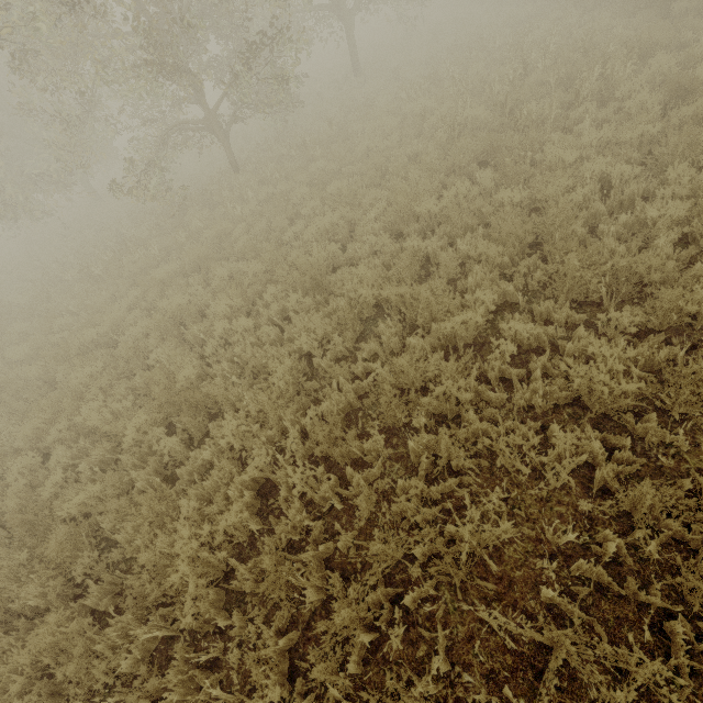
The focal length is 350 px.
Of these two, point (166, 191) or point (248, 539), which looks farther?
point (166, 191)

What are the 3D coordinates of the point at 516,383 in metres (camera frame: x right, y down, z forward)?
(1.88, 0.37, 4.01)

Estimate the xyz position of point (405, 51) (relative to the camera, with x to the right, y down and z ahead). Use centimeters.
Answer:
(260, -1438, 1683)

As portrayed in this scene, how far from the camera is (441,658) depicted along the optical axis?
9.23 feet

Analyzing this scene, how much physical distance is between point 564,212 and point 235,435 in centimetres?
580

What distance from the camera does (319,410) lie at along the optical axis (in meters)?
4.69

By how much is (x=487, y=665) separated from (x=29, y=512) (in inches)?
240

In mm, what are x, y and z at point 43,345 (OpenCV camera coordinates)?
(-7916, -155, 9031)

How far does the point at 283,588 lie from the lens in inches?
129

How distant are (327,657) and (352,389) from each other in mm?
2800

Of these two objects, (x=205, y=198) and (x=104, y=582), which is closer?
(x=104, y=582)

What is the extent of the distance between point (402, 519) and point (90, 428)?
600 centimetres

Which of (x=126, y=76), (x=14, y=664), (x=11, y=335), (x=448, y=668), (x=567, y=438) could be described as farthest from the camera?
(x=11, y=335)

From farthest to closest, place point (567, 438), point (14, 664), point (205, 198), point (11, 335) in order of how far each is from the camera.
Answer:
point (205, 198)
point (11, 335)
point (14, 664)
point (567, 438)

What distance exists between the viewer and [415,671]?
2.92 m

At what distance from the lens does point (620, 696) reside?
235cm

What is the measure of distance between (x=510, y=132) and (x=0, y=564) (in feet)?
38.0

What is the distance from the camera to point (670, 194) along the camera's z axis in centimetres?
493

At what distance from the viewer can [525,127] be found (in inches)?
300

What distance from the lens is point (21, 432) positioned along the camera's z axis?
648 centimetres

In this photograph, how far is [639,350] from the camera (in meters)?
3.63

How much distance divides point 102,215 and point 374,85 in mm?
12957

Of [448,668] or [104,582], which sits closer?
[448,668]
